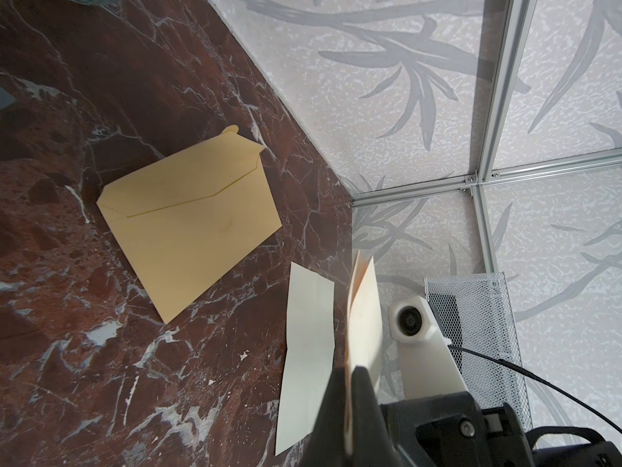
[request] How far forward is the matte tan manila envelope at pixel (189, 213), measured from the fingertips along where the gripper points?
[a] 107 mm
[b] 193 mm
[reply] [b]
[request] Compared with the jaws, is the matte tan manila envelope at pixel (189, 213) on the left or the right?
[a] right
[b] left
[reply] [b]
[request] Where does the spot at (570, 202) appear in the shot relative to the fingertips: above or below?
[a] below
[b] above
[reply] [b]
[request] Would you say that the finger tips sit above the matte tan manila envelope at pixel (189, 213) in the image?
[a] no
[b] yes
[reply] [a]
